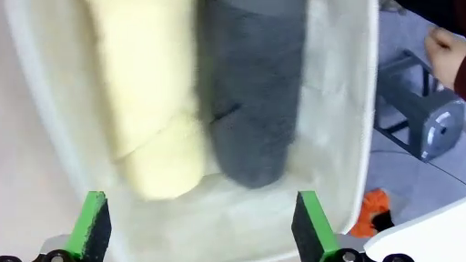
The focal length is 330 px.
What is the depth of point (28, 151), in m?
0.327
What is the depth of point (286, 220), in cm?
31.5
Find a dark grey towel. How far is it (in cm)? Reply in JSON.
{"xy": [255, 7], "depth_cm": 21.3}
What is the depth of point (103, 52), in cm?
22.9
